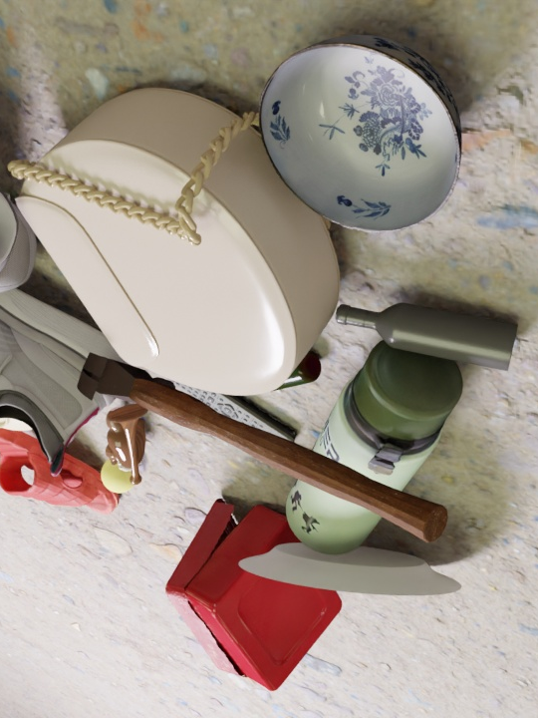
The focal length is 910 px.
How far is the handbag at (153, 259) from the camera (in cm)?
61.2
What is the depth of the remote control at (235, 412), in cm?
79.4
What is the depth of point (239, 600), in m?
0.864
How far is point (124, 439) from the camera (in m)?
0.881
